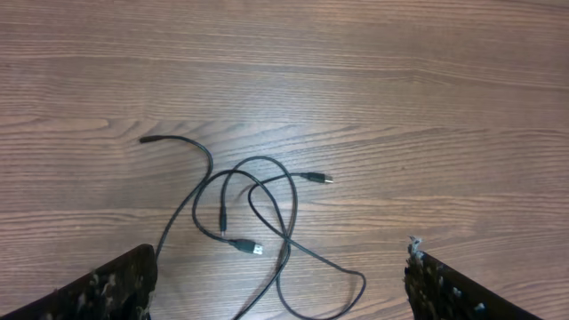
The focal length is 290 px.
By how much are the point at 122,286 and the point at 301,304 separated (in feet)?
1.361

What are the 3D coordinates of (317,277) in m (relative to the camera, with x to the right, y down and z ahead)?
(0.050, 0.182, 0.449)

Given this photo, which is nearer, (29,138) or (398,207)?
(29,138)

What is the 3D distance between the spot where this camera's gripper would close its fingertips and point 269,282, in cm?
36.4

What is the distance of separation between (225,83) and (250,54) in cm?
6.1

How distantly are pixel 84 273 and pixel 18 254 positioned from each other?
0.268 feet

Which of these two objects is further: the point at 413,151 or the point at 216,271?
the point at 413,151

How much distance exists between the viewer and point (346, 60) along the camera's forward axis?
0.482m

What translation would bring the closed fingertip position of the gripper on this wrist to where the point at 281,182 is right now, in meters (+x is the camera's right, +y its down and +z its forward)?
(-0.006, 0.000, 0.350)

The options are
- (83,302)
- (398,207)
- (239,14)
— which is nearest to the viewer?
(83,302)

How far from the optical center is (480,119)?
1.743 ft

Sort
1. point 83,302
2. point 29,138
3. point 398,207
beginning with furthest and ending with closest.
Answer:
point 398,207
point 29,138
point 83,302

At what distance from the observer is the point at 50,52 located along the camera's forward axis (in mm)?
389

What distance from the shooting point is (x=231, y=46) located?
0.443 metres

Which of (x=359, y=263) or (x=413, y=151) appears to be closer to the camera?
(x=359, y=263)

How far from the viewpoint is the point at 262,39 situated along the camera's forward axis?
1.490ft

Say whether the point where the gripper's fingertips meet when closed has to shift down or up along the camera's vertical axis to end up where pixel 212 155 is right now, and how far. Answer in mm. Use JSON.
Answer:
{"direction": "up", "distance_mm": 42}

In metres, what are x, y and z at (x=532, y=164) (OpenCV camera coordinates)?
(0.477, 0.008, 0.551)

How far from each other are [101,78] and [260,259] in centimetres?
34.3

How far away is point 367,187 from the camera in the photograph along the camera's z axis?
0.476 metres

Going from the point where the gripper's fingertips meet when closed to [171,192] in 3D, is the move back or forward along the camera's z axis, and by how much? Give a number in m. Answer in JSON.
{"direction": "forward", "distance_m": 0.315}

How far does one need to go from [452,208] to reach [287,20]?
1.402 feet

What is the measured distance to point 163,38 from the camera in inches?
16.62

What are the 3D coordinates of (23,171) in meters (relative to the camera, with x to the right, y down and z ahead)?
(-0.342, 0.014, 0.374)

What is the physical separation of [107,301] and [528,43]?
2.527 ft

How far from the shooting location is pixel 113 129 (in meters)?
0.400

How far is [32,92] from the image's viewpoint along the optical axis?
0.382 metres
